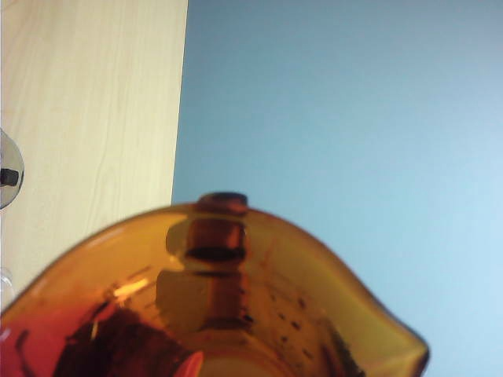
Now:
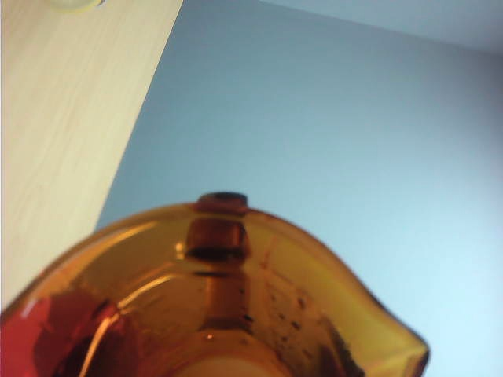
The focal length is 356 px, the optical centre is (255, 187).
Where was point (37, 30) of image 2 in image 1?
[59, 15]
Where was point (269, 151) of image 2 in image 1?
[321, 77]
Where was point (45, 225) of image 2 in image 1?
[126, 201]
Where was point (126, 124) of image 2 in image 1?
[172, 90]
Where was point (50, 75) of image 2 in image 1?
[86, 58]
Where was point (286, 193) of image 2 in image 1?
[348, 118]
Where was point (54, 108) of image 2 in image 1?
[100, 90]
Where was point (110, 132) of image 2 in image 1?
[159, 101]
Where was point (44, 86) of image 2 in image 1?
[84, 70]
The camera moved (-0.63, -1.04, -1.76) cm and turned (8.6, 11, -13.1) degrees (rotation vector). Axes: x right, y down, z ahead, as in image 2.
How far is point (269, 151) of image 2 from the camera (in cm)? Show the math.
Match in image 1: (321, 77)
Lens distortion: small
With the camera's turn undone = (321, 77) rotated by (-8.6, -11, 13.1) degrees = (267, 144)
Shift in y = 144 - 151 = -7 px, too small to triangulate
Estimated depth ~ 72.4 cm
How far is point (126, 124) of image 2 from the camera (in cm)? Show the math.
Match in image 1: (172, 90)
Lens distortion: small
With the camera's turn undone = (172, 90) rotated by (-8.6, -11, 13.1) degrees = (120, 117)
Shift in y = 117 - 124 = -7 px, too small to triangulate
Estimated depth ~ 68.2 cm
